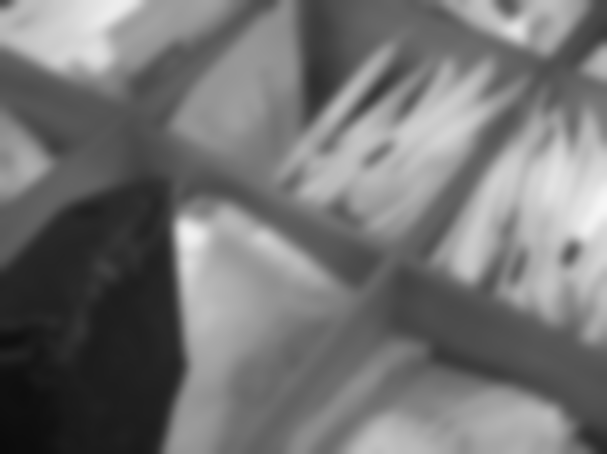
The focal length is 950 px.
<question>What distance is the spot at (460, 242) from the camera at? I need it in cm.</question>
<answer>From the lens, the spot at (460, 242) is about 18.4 cm away.</answer>
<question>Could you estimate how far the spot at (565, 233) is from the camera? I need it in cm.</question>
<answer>In this image, the depth of the spot at (565, 233) is roughly 19.3 cm.</answer>
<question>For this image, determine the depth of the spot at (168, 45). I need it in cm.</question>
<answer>The range from the camera to the spot at (168, 45) is 24.3 cm.</answer>
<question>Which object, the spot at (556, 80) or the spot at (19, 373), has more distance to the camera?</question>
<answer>As for the spot at (556, 80) and the spot at (19, 373), the farther away is the spot at (556, 80).</answer>
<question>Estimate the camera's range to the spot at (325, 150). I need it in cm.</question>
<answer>The camera is separated from the spot at (325, 150) by 22.5 cm.</answer>
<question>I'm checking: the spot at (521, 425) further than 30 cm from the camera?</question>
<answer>no</answer>
